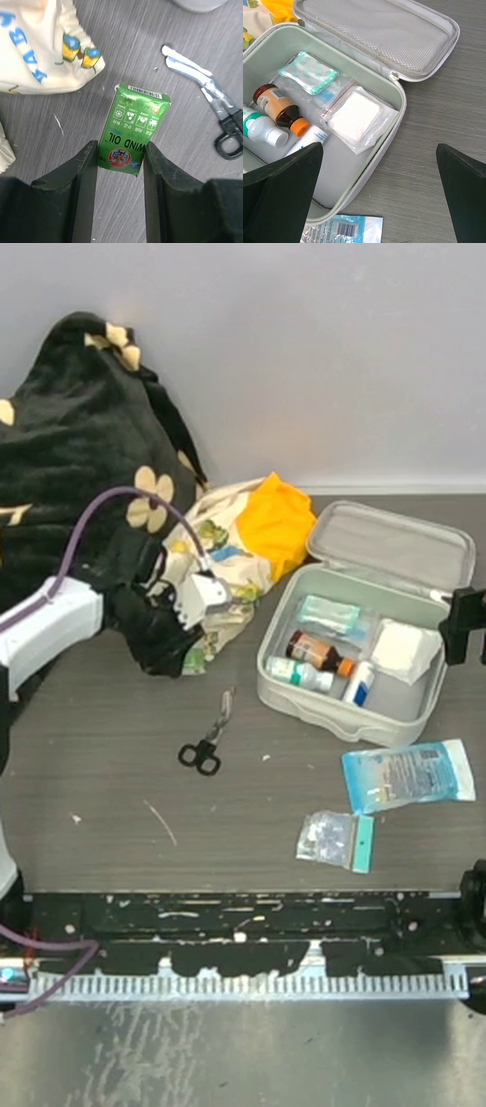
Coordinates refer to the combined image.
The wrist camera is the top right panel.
Input: Is the teal packet at pixel x=308, y=73 on the gripper's right or left side?
Output: left
Input: The brown bottle at pixel x=278, y=106 closer than 33 cm to the fingertips?
Output: yes
Input: In which direction and by how much should the end effector translate sideways to align with the blue packet at pixel x=343, y=230 in centimetres? No need to be exact. Use signs: + is right.
Output: -5
Input: how far ahead along the gripper direction is the white bottle at pixel x=250, y=124
I need it in centimetres. No need to be exact.
Output: 11
